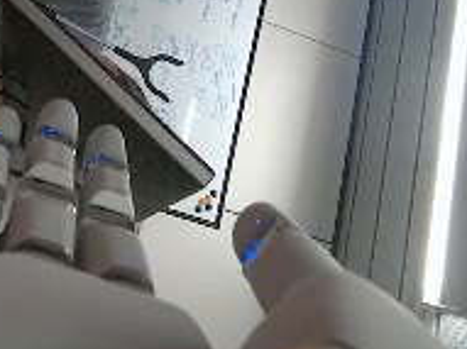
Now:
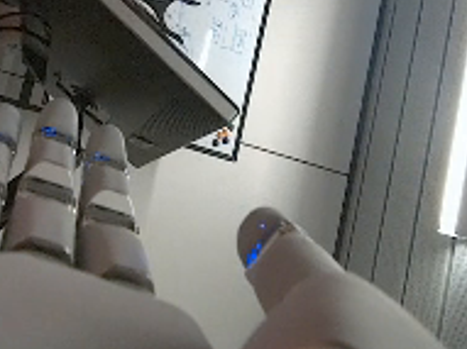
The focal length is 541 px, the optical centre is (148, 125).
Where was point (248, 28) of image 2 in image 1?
[229, 95]
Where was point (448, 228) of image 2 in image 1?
[433, 297]
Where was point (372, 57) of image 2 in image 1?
[352, 125]
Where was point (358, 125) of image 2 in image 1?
[340, 192]
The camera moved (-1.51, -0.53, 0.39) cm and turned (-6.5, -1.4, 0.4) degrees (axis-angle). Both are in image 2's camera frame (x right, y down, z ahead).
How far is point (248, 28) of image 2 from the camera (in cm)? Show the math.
Match in image 1: (229, 95)
Lens distortion: small, but non-square pixels can throw off triangulation
Depth ≈ 221.5 cm
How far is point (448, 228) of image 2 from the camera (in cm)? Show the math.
Match in image 1: (433, 297)
Lens distortion: small, but non-square pixels can throw off triangulation
Depth ≈ 175.3 cm
